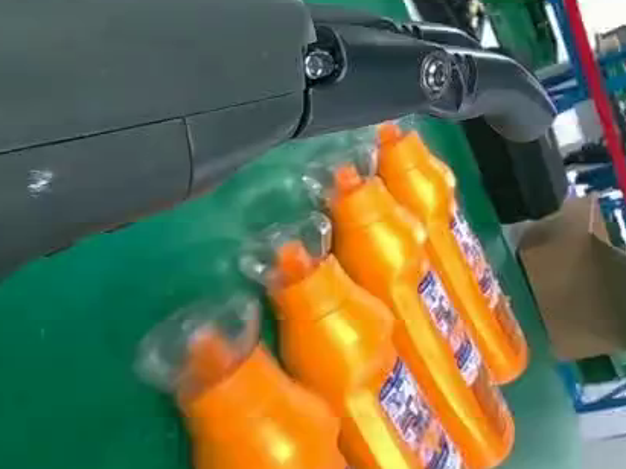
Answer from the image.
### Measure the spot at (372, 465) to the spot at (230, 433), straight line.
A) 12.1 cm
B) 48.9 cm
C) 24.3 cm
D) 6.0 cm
A

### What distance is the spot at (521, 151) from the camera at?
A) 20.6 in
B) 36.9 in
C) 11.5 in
B

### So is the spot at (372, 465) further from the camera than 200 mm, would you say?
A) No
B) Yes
B

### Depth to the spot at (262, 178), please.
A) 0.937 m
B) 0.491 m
B

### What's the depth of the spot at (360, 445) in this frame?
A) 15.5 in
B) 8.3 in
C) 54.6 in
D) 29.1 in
A

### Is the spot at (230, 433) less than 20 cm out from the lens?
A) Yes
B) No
B

